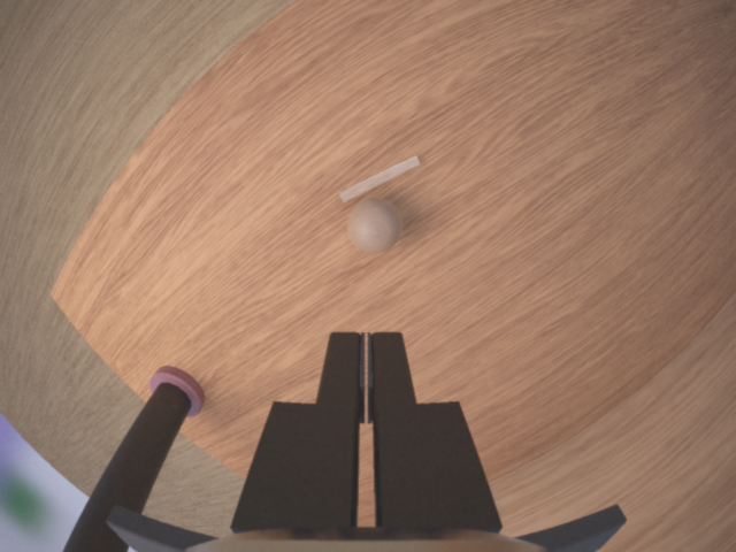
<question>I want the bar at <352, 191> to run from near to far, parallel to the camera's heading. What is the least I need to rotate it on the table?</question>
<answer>66 degrees</answer>
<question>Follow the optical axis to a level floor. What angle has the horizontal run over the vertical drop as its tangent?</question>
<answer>23 degrees</answer>
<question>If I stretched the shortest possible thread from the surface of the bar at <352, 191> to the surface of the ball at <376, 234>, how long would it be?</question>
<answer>0.4 inches</answer>
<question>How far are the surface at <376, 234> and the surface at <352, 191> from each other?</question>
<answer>2.3 inches</answer>
